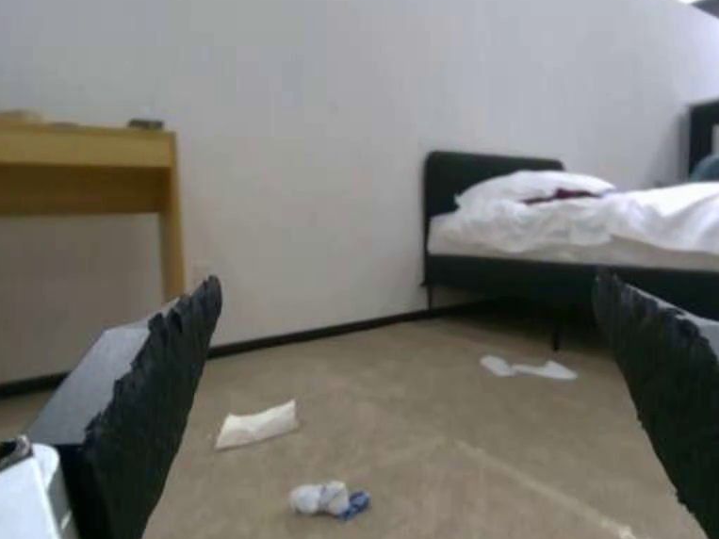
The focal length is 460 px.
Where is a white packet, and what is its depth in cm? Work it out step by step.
Pixel: (256, 423)
Edge pixels: (217, 434), (296, 416)
Apparent size = √((296 − 217)² + (434 − 416)²) = 81 px
True size ≈ 25.4 cm
Distance from the camera = focal length × true size ÷ apparent size = 460 × 25.4 ÷ 81 = 144.2 cm
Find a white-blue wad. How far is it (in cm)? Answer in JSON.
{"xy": [329, 498], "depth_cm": 107.6}
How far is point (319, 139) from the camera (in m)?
2.65
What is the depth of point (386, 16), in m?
2.82
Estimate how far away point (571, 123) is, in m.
3.78
